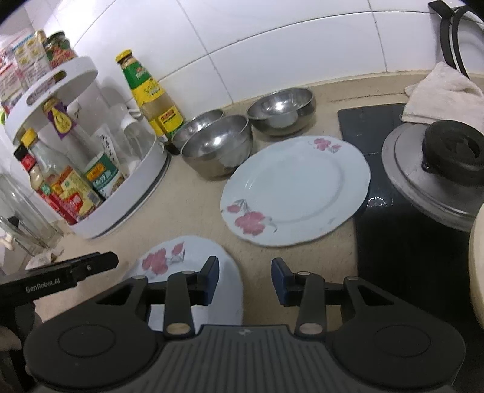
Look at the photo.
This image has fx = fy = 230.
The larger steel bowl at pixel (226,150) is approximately 100 mm in width.
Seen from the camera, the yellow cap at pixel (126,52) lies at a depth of 323 mm.
